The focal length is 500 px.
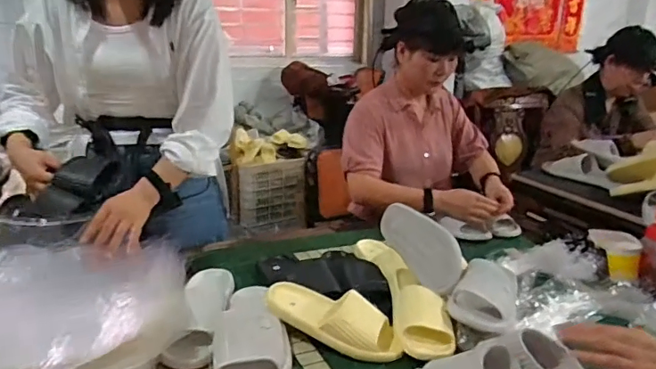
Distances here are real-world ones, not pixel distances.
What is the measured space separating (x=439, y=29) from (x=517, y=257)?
70.9 cm

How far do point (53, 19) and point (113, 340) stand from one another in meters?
0.757

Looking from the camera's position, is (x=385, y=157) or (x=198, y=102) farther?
(x=385, y=157)

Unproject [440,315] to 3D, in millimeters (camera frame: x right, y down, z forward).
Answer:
(200, 233, 883)

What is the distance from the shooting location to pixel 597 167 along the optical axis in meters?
1.680

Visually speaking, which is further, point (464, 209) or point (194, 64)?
point (464, 209)

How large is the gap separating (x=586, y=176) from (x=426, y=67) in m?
0.691

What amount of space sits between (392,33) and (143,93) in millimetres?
868

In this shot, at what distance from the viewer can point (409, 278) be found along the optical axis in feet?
3.361

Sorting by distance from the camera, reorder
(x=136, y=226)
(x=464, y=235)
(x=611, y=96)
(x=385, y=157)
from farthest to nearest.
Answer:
(x=611, y=96) > (x=385, y=157) > (x=464, y=235) > (x=136, y=226)

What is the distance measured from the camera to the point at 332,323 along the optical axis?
834mm

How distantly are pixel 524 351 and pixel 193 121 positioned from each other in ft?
2.583

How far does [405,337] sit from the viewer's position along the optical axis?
2.781ft

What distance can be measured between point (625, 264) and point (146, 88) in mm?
1205

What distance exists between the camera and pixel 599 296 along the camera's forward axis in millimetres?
1062

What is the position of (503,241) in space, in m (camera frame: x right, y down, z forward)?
(0.500, 0.161, 1.418)

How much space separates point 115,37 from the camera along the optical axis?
1080 mm

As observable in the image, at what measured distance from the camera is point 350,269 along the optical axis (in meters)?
1.051

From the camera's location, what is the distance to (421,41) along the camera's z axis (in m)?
1.556

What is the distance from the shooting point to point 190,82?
110.7 cm

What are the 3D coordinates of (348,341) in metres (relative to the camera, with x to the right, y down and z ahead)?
(0.033, 0.260, 0.822)

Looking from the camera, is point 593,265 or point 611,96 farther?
point 611,96

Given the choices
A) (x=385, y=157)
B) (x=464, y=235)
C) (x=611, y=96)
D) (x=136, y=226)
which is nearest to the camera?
(x=136, y=226)
